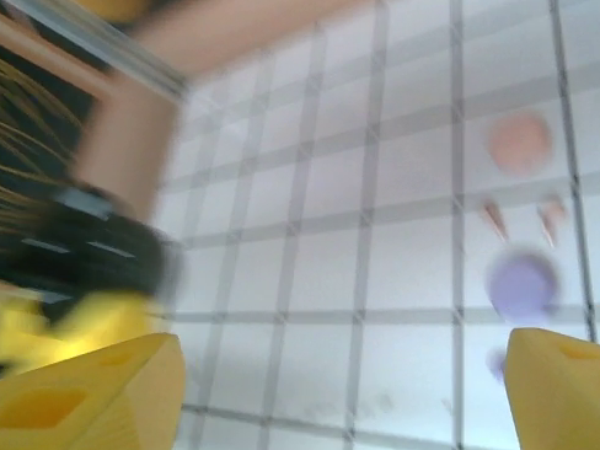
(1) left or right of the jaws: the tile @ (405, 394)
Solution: Right.
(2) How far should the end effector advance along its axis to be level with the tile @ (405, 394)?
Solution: 214 mm.
